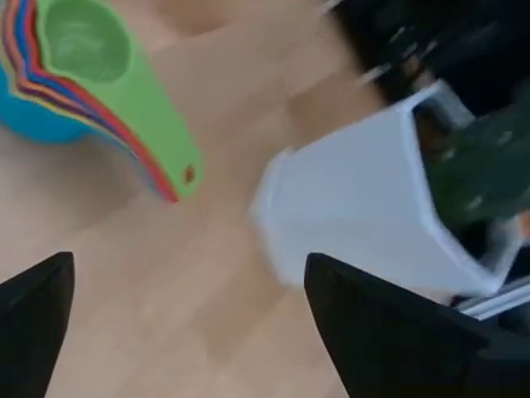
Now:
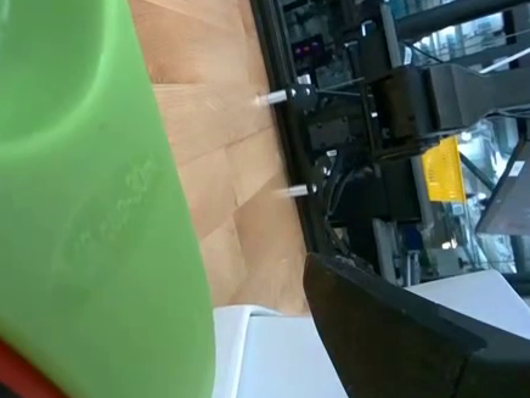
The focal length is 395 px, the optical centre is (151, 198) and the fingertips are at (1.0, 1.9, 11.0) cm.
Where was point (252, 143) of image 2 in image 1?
[308, 47]
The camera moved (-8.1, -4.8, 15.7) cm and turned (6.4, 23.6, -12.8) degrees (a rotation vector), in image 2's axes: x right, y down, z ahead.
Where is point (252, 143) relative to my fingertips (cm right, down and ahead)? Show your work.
Same point in image 1: (308, 47)
Lens distortion: small
Without the rotation = (308, 47) rotated by (-6.4, -23.6, 12.8) degrees = (158, 123)
Parallax in x = 158 - 252 = -94 px
Pixels from centre = 158 - 151 = 7 px
Depth = (focal length * move right - pixels from centre * move ahead) / parallax = (395 * (-8.1) - 7 * 15.7) / (-94) = (-3199.5 - 109.9) / (-94) = -3309.4 / (-94) = 35.2 cm
Right of the camera = (x - centre x) * depth / focal length = (252 - 151) * 35.2 / 395 = 9.0 cm
Down from the camera = (y - centre y) * depth / focal length = (143 - 198) * 35.2 / 395 = -4.9 cm
From the fingertips = (right, down, depth) - fingertips = (9.0, -4.9, 35.2) - (1.0, 1.9, 11.0) = (8.0, -6.8, 24.2) cm
Between the fingers? no
